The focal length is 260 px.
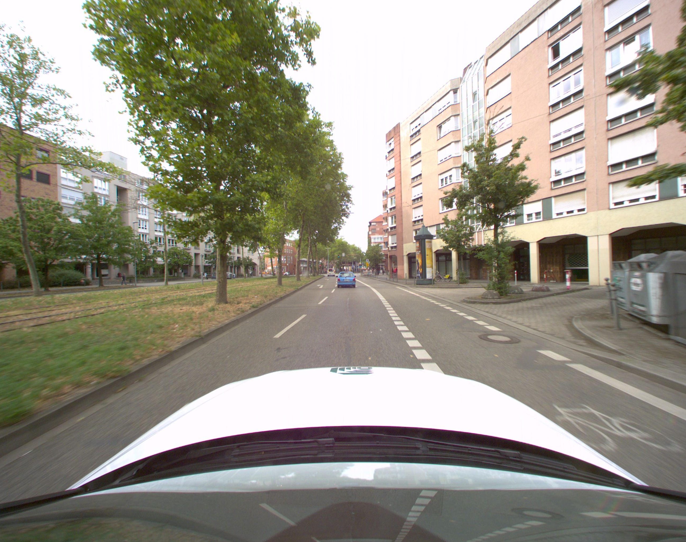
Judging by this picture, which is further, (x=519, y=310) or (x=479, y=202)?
(x=479, y=202)

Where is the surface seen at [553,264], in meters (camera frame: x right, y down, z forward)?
(16.99, -0.50, 20.41)

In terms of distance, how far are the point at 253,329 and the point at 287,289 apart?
11.1m

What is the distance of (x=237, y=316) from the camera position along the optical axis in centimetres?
775

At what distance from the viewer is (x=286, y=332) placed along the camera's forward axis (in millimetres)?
6403

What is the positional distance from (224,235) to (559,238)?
77.0ft

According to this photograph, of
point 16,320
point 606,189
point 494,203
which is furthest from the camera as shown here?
point 606,189

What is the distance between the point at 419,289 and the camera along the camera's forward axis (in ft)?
63.4

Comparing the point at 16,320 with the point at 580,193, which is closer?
the point at 16,320

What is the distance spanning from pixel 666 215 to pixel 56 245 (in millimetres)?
49422

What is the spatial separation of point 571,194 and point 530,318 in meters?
15.5

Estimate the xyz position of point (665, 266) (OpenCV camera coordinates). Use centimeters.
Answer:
(585, -9, 455)

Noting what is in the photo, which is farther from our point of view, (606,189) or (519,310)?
(606,189)

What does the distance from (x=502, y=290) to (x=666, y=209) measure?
35.3 ft

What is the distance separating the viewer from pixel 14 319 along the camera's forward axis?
342 inches

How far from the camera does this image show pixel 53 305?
1248 centimetres

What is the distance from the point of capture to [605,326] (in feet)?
19.2

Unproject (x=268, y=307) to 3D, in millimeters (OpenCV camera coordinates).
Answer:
(-3119, 1498, 10854)

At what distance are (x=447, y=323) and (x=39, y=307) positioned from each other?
17.2 meters

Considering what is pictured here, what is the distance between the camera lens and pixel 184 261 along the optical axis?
51.9m

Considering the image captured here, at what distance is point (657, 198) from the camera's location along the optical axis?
13692 millimetres

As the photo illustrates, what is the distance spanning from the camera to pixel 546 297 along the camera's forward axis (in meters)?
11.8

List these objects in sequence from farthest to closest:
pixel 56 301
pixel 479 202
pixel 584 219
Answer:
pixel 584 219
pixel 56 301
pixel 479 202
